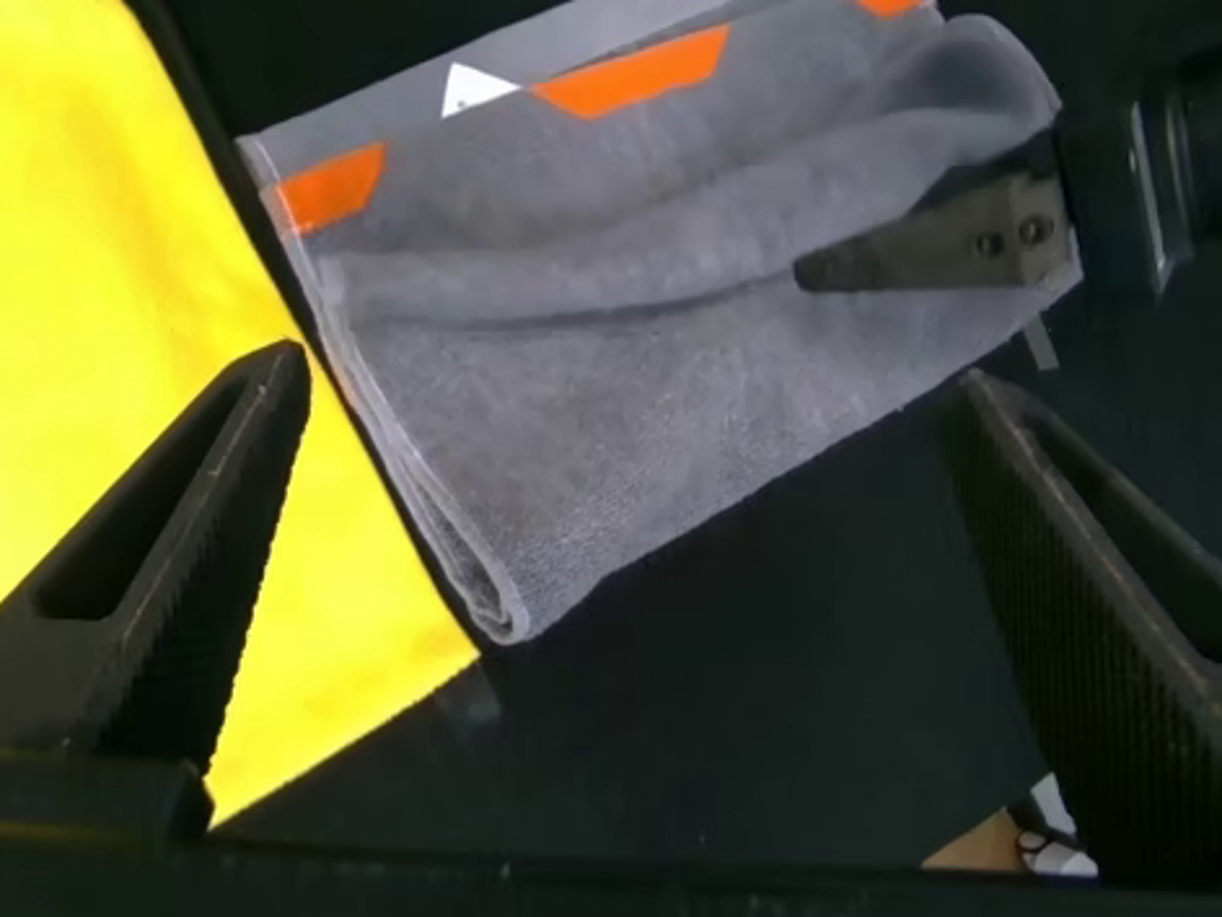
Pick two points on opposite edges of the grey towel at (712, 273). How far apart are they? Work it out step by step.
True span ≈ 15.5 cm
Edges: (613, 114), (821, 448)
Span in the image = sqrt((821 - 613)^2 + (448 - 114)^2) = 393 px
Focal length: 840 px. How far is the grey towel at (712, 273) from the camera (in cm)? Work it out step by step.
Depth = focal length * true span / span in the image = 840 * 15.5 / 393 = 33.1 cm
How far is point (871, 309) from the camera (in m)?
0.353
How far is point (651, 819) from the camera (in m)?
0.313
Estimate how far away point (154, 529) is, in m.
0.090
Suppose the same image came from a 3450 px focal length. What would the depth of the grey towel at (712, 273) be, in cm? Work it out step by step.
Depth = focal length * true span / span in the image = 3450 * 15.5 / 393 = 136.1 cm
